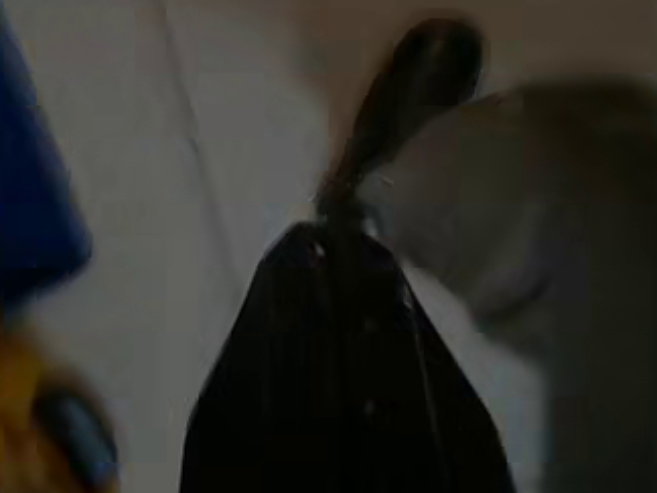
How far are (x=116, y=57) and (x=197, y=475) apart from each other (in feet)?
1.96

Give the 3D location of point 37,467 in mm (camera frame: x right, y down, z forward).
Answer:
(-252, 190, 711)

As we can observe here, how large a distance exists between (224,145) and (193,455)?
1.967 feet

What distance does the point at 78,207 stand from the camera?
26.31 inches

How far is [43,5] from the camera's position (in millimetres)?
605

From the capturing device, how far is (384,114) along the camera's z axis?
2.120ft

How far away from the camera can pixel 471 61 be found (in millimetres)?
651

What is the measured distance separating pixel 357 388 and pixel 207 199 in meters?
0.61

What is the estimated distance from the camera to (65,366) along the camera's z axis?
729mm

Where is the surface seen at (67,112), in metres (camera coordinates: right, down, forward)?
(-0.209, -0.108, 0.638)

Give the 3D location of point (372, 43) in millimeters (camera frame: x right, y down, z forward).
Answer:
(35, -164, 653)

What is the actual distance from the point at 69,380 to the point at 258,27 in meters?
0.36

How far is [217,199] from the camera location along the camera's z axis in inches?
26.60

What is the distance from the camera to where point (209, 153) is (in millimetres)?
664

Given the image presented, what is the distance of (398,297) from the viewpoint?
8.8 cm

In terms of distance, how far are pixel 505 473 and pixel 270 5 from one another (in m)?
0.60

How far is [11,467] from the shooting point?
0.68 m
